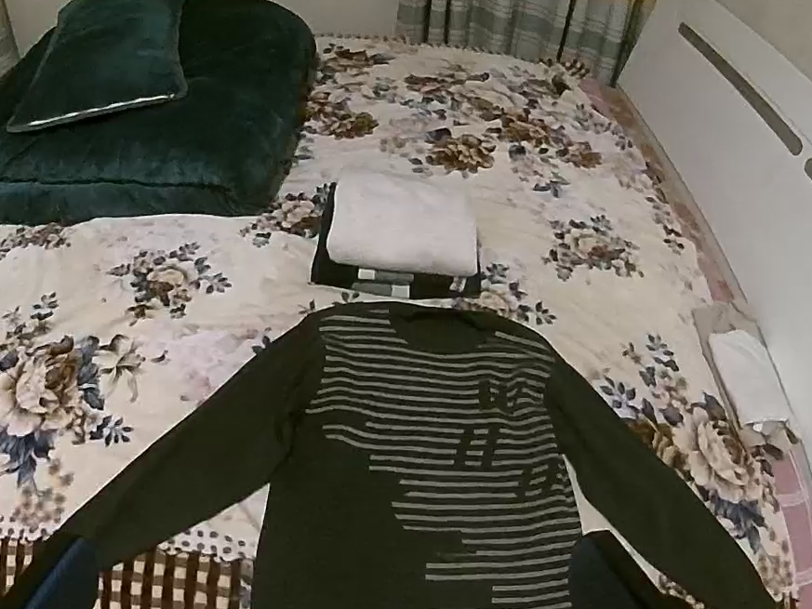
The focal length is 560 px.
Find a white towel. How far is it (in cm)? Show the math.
Position in the image: (402, 224)
Endpoints: (332, 216), (476, 231)
Apparent size = sqrt((476 - 332)^2 + (231 - 216)^2) = 145 px
True size ≈ 24.1 cm
Depth = focal length * true size / apparent size = 560 * 24.1 / 145 = 93.1 cm
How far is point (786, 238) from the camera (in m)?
0.871
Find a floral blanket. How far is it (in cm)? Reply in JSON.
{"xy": [46, 354], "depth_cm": 86.4}
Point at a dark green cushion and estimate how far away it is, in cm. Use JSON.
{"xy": [113, 44], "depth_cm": 105.8}
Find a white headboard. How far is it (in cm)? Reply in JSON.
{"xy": [743, 111], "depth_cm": 97.8}
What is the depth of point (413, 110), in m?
1.255
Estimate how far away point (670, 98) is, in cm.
126.3
